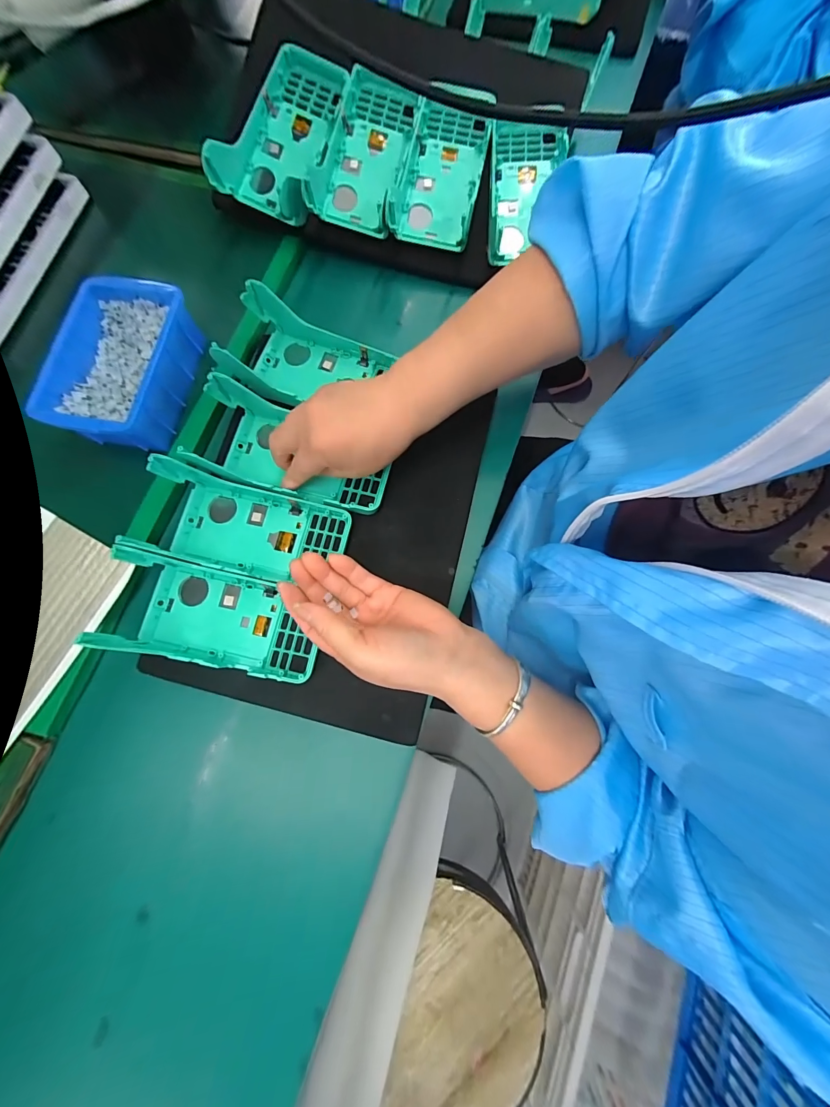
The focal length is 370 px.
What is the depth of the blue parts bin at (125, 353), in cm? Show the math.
Opposite edges: (154, 281), (96, 442)
Physical size ≈ 16.1 cm
Apparent size = √((154 − 96)² + (442 − 281)²) = 171 px
Depth = focal length × physical size ÷ apparent size = 370 × 16.1 ÷ 171 = 34.8 cm
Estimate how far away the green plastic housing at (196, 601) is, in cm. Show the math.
Opposite edges: (78, 641), (316, 654)
Physical size ≈ 19.7 cm
Apparent size = √((316 − 78)² + (654 − 641)²) = 238 px
Depth = focal length × physical size ÷ apparent size = 370 × 19.7 ÷ 238 = 30.6 cm
